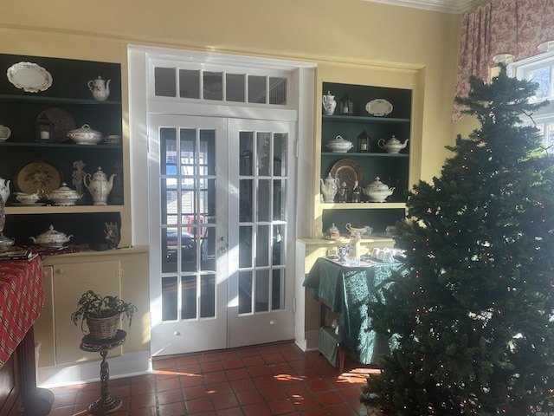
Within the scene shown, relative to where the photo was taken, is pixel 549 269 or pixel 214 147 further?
pixel 214 147

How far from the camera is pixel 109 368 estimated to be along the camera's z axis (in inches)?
125

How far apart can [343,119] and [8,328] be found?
118 inches

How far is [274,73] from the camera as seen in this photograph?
3701 millimetres

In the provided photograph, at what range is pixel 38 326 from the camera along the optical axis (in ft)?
9.71

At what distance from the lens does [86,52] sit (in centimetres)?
307

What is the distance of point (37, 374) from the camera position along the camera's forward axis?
298 centimetres

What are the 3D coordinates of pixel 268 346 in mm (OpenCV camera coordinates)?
(-75, 1260, 3762)

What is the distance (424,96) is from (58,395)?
3892 mm

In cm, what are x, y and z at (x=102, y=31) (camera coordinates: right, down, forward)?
(-130, -131, 308)

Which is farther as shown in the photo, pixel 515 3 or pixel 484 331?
pixel 515 3

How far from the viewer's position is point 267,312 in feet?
12.4

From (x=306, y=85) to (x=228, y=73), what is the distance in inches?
27.7

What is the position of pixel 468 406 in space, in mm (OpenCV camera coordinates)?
(787, 812, 1692)

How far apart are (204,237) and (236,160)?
28.6 inches

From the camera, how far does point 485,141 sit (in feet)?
5.92

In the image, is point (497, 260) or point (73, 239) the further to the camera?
point (73, 239)

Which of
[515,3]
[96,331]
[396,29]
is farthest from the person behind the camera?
[396,29]

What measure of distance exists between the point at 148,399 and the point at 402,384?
1.86 m

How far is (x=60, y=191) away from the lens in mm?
3092

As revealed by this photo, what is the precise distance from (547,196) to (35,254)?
2.84m

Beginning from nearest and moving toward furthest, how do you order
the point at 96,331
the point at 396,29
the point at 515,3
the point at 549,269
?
the point at 549,269 → the point at 96,331 → the point at 515,3 → the point at 396,29

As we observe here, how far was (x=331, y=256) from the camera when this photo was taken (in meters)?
3.54
